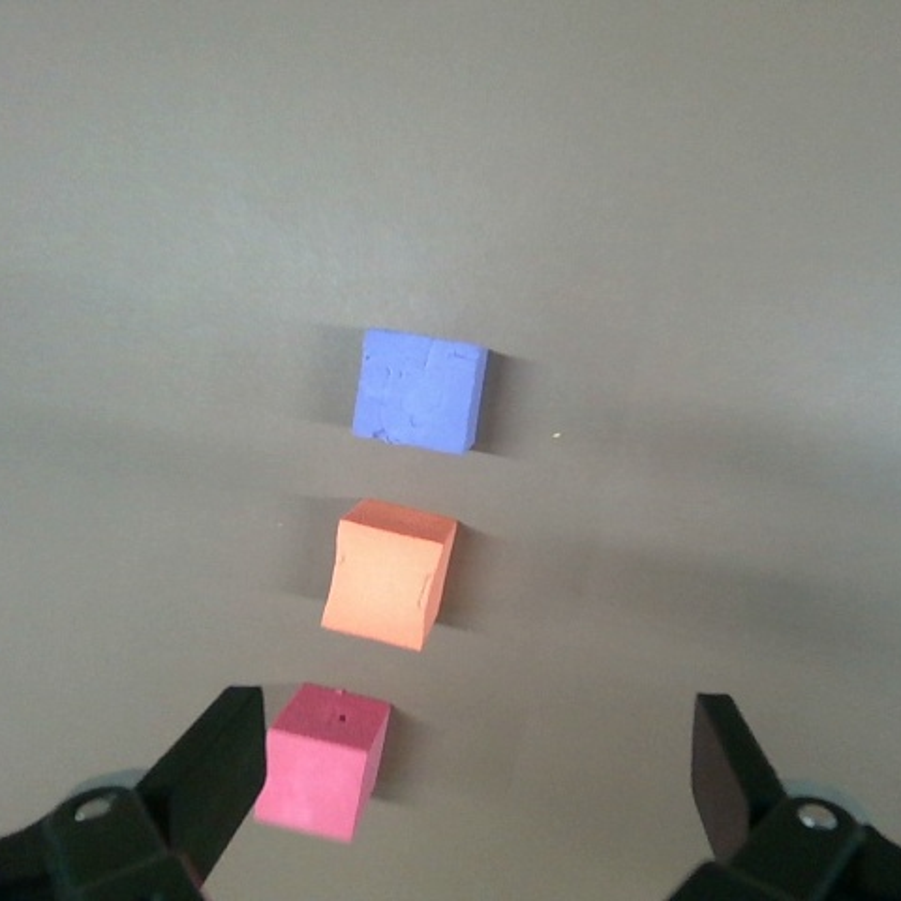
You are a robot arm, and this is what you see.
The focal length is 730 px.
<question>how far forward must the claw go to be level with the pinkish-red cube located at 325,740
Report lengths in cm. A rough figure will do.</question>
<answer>25 cm</answer>
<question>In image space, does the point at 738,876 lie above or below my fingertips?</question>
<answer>below</answer>
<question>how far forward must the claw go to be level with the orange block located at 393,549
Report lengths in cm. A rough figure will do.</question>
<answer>23 cm</answer>
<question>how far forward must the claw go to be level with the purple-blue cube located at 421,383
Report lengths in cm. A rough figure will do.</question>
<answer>23 cm</answer>
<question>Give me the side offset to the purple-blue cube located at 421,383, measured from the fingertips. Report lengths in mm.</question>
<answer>45 mm left</answer>
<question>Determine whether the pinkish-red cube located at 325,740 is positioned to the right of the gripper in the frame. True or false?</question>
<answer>false</answer>
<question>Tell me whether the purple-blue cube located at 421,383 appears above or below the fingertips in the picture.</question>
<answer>above</answer>
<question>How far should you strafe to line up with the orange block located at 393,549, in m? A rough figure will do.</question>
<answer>0.06 m left</answer>
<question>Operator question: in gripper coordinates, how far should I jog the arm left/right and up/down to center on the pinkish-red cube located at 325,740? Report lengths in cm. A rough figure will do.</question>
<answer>11 cm left, 12 cm down</answer>
